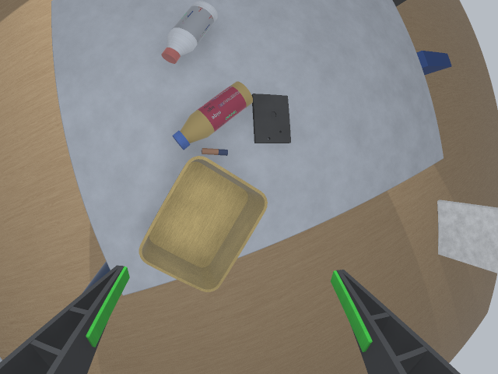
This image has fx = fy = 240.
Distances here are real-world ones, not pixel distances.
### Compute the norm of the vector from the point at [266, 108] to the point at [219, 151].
12 cm.

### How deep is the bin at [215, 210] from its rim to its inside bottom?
9 cm.

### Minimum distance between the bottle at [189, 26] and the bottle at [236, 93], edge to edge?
9 cm.

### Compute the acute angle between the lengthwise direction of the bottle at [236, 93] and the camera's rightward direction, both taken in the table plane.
39 degrees.

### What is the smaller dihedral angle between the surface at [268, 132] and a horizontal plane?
1 degree.

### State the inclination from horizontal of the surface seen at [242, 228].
90 degrees.

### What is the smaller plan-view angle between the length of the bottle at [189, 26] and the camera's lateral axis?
61 degrees.

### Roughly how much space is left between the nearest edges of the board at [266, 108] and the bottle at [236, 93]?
1 cm.

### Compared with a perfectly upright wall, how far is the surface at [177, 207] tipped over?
90 degrees.

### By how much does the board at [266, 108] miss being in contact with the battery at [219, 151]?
5 cm.

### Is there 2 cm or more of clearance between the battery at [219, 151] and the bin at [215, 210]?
No.

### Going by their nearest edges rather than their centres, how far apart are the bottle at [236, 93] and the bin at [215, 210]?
2 cm.

